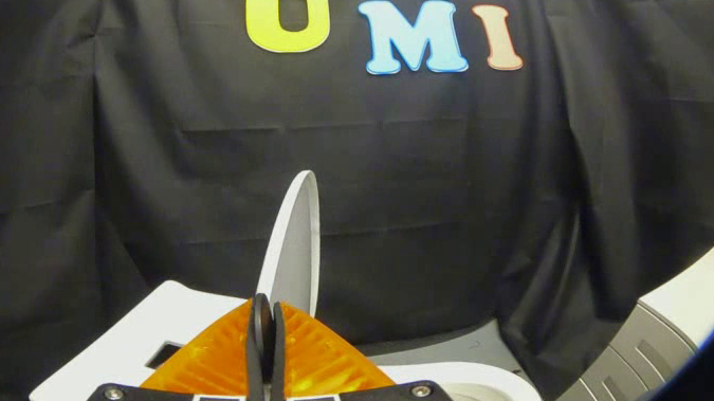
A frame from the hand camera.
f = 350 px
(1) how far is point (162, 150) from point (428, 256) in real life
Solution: 975 millimeters
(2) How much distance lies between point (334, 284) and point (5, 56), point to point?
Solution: 1258 millimeters
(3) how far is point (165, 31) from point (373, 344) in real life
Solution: 1468 millimeters
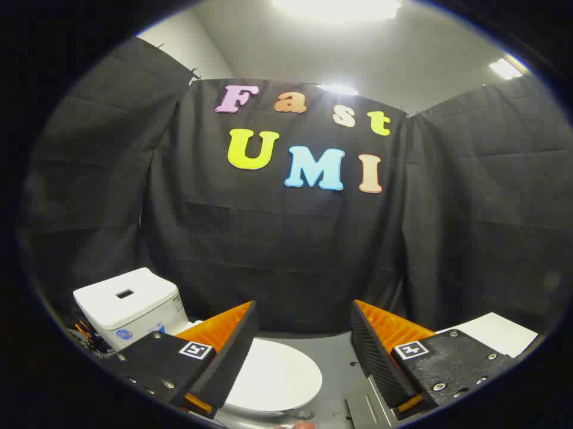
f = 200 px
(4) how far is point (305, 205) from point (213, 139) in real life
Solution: 787 millimeters
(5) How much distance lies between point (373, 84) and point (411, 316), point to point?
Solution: 2661 millimeters
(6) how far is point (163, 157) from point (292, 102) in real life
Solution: 1003 millimeters
